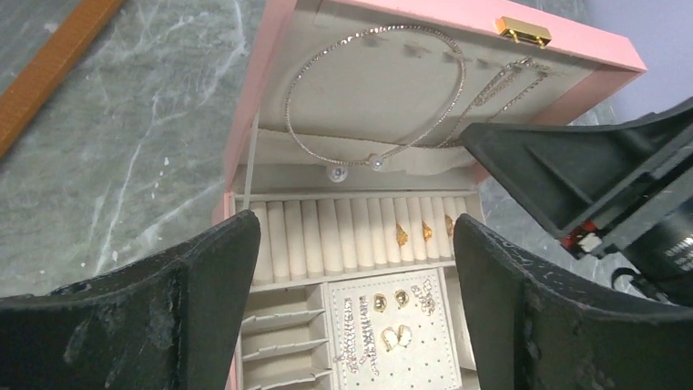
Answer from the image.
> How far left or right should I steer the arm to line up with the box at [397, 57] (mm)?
About 19 mm right, I think.
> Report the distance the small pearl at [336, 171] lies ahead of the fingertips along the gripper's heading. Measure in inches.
Still 4.1 in.
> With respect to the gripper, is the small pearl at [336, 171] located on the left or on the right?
My answer: left.
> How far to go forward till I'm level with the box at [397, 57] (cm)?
Approximately 10.0 cm.
